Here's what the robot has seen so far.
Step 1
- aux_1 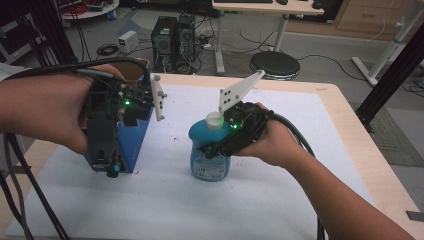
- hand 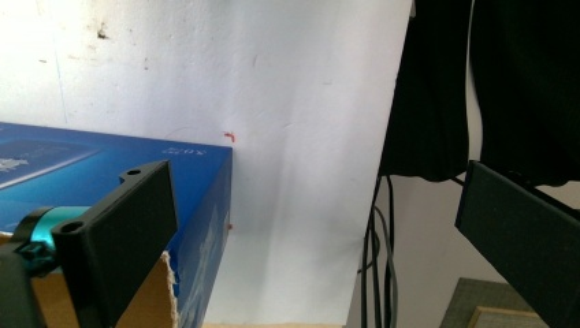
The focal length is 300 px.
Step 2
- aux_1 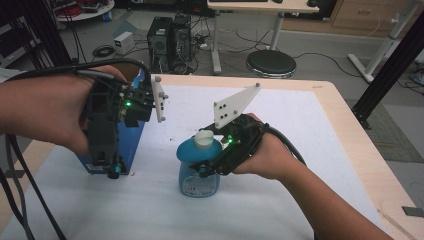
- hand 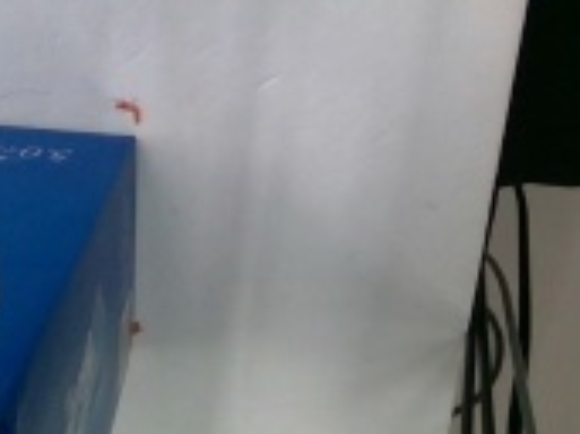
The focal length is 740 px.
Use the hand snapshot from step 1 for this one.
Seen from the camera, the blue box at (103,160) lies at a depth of 20.8 centimeters.
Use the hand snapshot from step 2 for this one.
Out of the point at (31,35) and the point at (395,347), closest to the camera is the point at (31,35).
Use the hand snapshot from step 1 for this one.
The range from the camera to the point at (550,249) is 6.7 centimeters.
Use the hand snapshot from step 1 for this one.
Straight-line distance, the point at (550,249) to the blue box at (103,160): 23.8 centimeters.
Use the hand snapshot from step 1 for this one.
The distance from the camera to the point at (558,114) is 26.8 centimeters.
